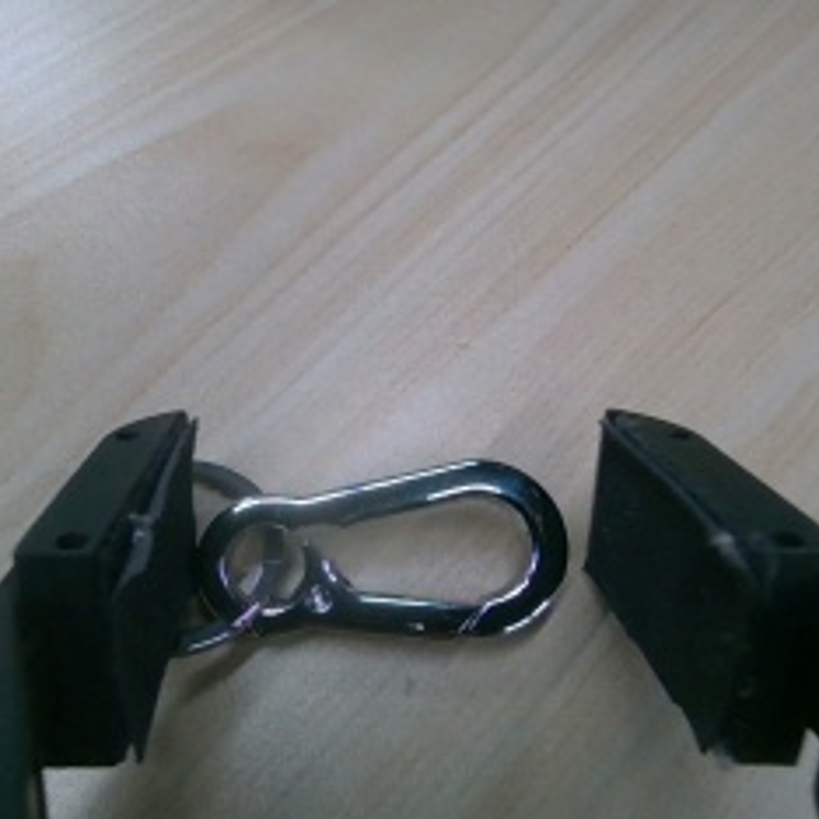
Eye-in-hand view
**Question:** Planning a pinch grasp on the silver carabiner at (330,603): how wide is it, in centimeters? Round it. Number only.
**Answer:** 2

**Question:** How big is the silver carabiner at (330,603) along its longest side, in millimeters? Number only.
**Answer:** 47

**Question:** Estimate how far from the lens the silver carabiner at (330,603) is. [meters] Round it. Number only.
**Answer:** 0.10

